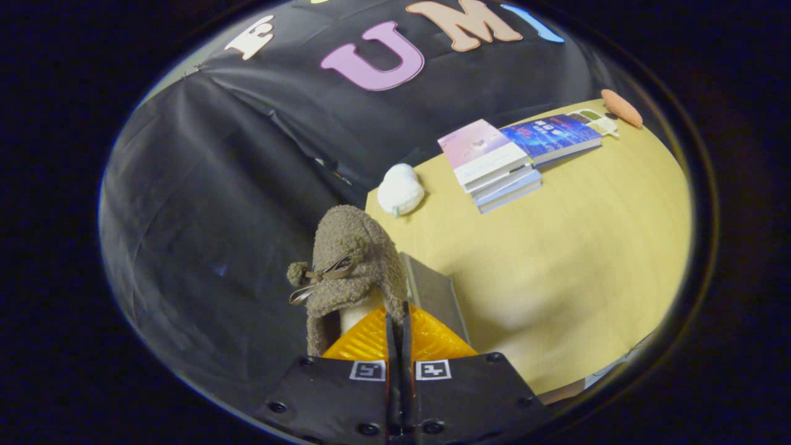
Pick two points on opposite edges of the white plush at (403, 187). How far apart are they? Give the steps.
Physical span: about 12.0 cm
Edges: (378, 200), (418, 180)
Span in pixels = sqrt((418 - 378)^2 + (200 - 180)^2) = 45 px
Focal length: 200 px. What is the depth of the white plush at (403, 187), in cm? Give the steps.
Distance = focal length * physical span / span in pixels = 200 * 12.0 / 45 = 53.3 cm
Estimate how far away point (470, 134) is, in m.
0.45
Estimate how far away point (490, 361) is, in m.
0.06
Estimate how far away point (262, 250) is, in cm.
47.0
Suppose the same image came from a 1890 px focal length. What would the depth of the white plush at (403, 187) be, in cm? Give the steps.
Distance = focal length * physical span / span in pixels = 1890 * 12.0 / 45 = 504.0 cm
